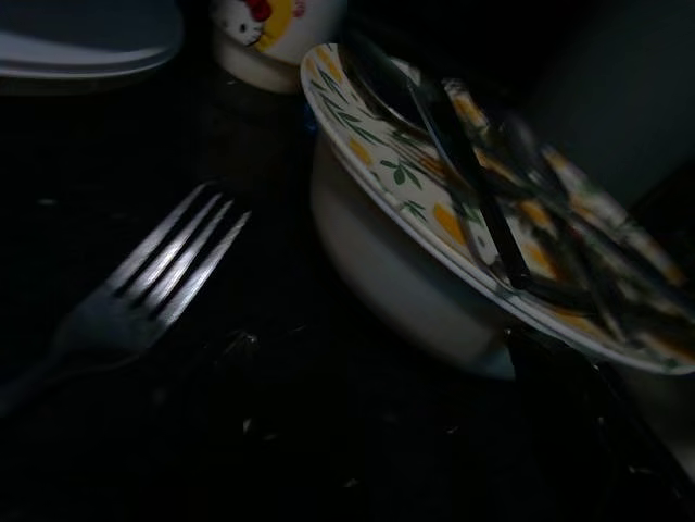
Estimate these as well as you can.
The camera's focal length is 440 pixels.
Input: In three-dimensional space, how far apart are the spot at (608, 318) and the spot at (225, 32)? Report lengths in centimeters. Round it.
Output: It's about 26 centimeters.
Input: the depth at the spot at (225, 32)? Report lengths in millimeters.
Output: It's 267 millimeters away.
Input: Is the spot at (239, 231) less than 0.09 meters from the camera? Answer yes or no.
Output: No.
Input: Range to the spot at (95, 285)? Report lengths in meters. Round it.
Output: Estimated at 0.14 meters.
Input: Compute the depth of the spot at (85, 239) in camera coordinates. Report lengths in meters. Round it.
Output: That's 0.15 meters.
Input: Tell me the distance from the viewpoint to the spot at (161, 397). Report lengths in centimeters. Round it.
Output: 12 centimeters or so.
